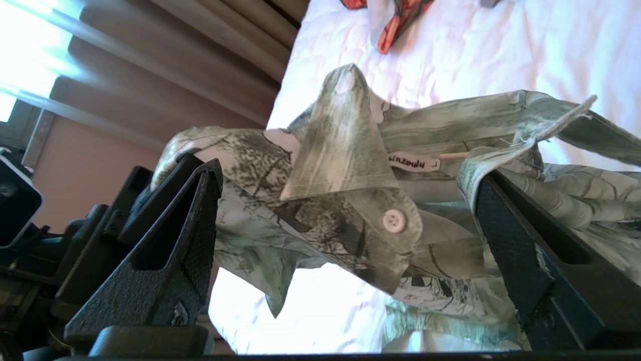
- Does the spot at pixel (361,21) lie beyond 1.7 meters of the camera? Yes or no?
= No.
